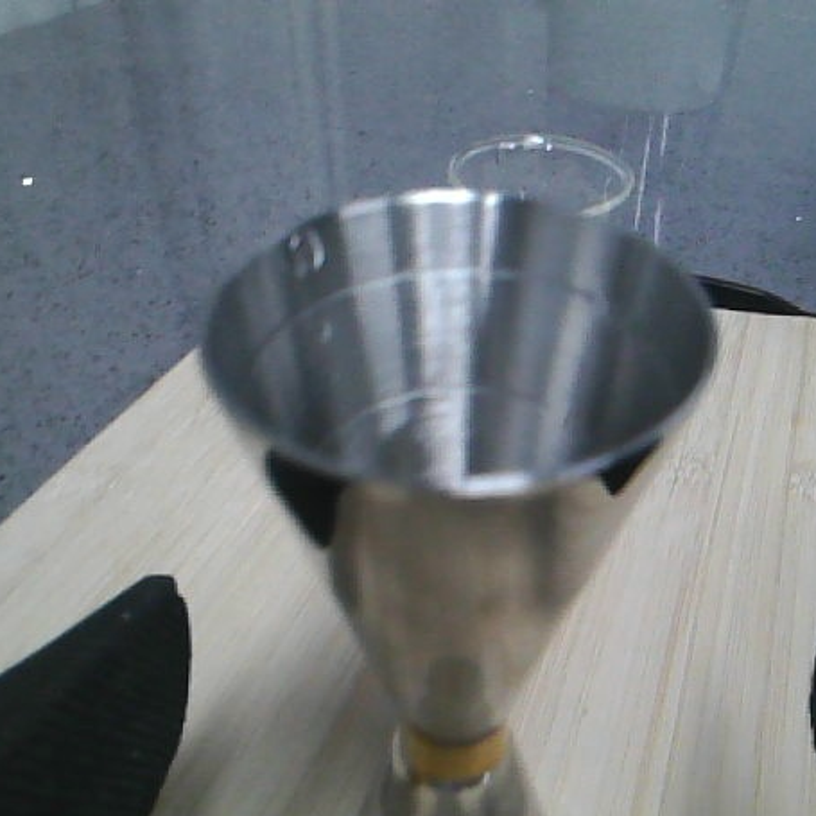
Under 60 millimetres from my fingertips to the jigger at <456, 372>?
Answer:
yes
